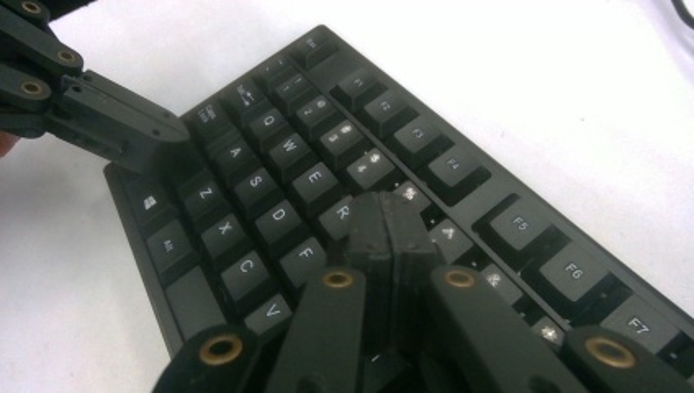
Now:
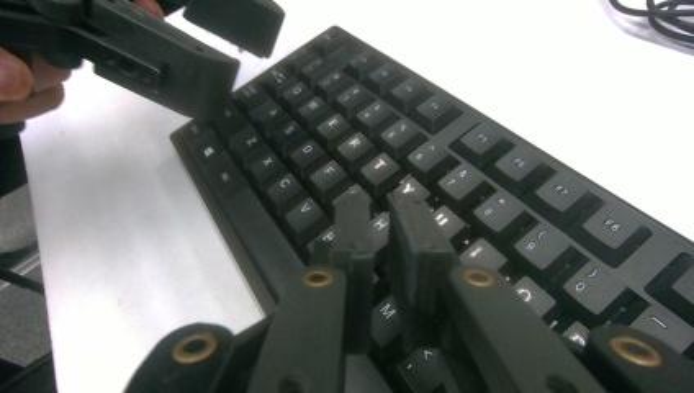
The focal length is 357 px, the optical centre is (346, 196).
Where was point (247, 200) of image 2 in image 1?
[196, 286]
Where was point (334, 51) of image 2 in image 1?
[319, 64]
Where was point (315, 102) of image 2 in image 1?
[291, 141]
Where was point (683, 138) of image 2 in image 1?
out of view
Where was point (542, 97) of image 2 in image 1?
[588, 146]
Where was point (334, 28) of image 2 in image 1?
[321, 29]
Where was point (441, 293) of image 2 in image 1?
on the gripper
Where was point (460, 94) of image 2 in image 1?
[481, 131]
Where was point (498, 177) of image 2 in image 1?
[541, 289]
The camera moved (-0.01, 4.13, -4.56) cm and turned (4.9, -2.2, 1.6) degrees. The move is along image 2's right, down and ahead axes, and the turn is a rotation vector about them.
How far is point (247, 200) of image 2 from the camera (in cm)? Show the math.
In image 1: (196, 286)
Lens distortion: small
Corrected for the turn = (196, 286) rotated by (-4.9, 2.2, -1.6) degrees = (211, 322)
Disparity in y = 322 − 200 = 122 px
Pixels from centre = 322 − 196 = 126 px
Depth = (focal length × move down − pixels from centre × move ahead) ÷ disparity = (357 × 4.13 − 126 × (-4.56)) ÷ 122 = (1474.41 − (-574.56)) ÷ 122 = 2048.97 ÷ 122 = 16.8 cm
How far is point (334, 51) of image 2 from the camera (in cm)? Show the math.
In image 1: (319, 64)
Lens distortion: small
Corrected for the turn = (319, 64) rotated by (-4.9, 2.2, -1.6) degrees = (330, 99)
Disparity in y = 99 − 51 = 48 px
Pixels from centre = 99 − 196 = -97 px
Depth = (focal length × move down − pixels from centre × move ahead) ÷ disparity = (357 × 4.13 − (-97) × (-4.56)) ÷ 48 = (1474.41 − 442.32) ÷ 48 = 1032.09 ÷ 48 = 21.5 cm
